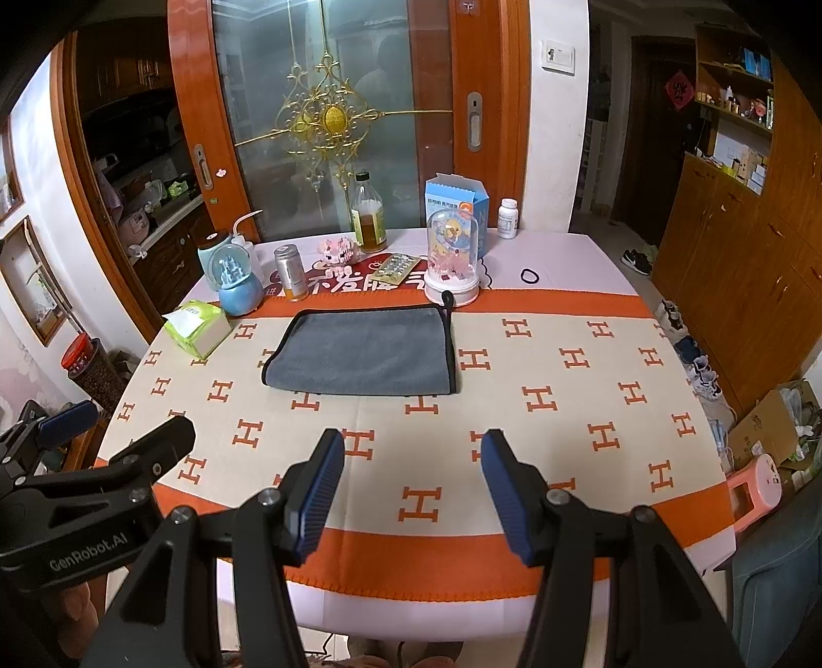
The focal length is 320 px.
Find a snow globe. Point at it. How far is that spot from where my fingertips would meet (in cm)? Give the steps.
Where the fingertips would meet: pixel (414, 440), depth: about 12.9 cm
Snow globe: pixel (452, 228), depth: about 48.6 cm
Forward = object depth - fingertip depth = 48.6 - 12.9 = 35.7 cm
Right of the fingertips: about 6.5 cm
Down from the fingertips: about -24.2 cm
Straight-line distance = sqrt(forward^2 + right^2 + down^2) = sqrt(35.7^2 + 6.5^2 + (-24.2)^2) = 43.6 cm
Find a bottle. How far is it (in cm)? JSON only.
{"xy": [366, 207], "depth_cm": 65.6}
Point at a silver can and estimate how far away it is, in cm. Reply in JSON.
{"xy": [286, 256], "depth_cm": 55.7}
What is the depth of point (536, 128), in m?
0.595
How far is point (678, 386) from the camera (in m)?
0.416
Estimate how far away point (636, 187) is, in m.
2.208
